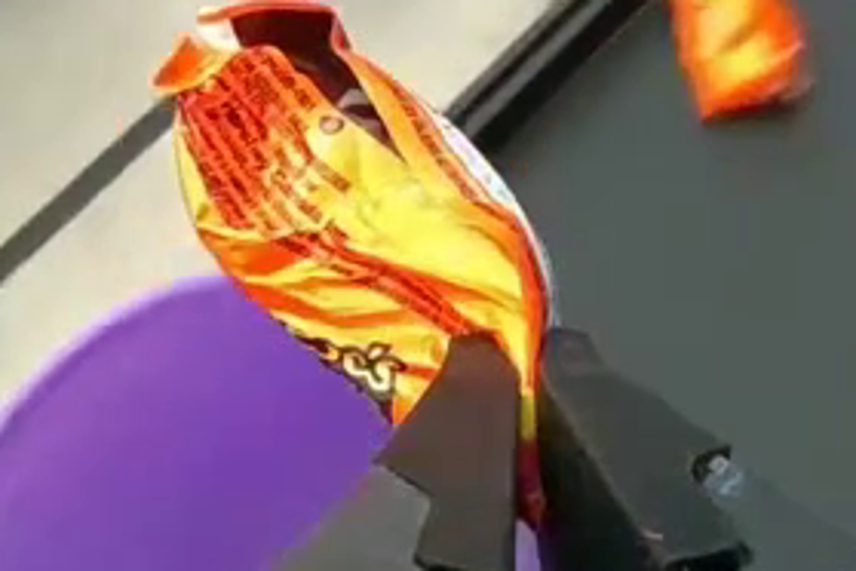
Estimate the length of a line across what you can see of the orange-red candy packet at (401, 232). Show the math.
True size ≈ 2.9 cm
Edges: (298, 339), (476, 157)
Apparent size = √((476 − 298)² + (339 − 157)²) = 255 px
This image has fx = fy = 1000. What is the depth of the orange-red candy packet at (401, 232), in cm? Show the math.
Depth = focal length × true size ÷ apparent size = 1000 × 2.9 ÷ 255 = 11.4 cm
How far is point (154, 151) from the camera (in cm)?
173.7
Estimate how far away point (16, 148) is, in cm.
186.4
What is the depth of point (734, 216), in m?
0.351
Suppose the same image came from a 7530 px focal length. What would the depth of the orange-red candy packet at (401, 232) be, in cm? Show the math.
Depth = focal length × true size ÷ apparent size = 7530 × 2.9 ÷ 255 = 85.6 cm
